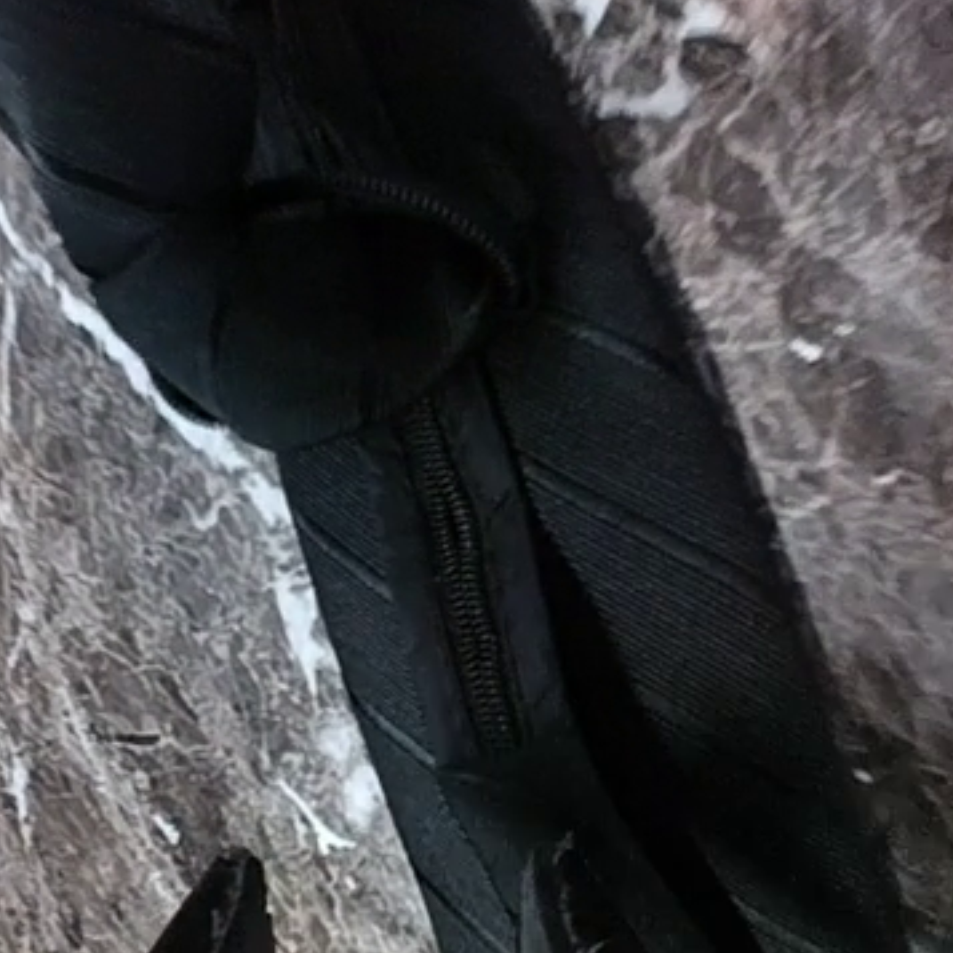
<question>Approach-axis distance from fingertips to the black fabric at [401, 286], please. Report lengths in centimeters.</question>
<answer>4.0 cm.</answer>
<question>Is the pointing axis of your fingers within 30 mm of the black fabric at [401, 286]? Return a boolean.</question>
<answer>False</answer>
